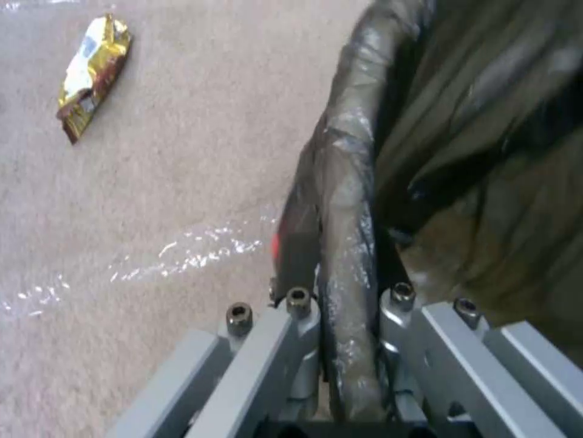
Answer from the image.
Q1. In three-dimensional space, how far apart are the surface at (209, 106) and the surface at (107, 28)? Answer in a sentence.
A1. The distance separating the surface at (209, 106) and the surface at (107, 28) is roughly 0.192 metres.

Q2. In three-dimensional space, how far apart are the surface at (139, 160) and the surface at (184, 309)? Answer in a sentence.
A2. The distance separating the surface at (139, 160) and the surface at (184, 309) is roughly 0.178 metres.

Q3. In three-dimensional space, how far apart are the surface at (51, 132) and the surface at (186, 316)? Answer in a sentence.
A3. The distance separating the surface at (51, 132) and the surface at (186, 316) is roughly 0.294 metres.

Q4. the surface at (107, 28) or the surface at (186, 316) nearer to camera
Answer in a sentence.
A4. Checking the surface at (107, 28) against the surface at (186, 316), the one with less depth is the surface at (186, 316).

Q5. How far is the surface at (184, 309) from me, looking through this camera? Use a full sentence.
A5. The camera's distance to the surface at (184, 309) comes out to 0.347 metres.

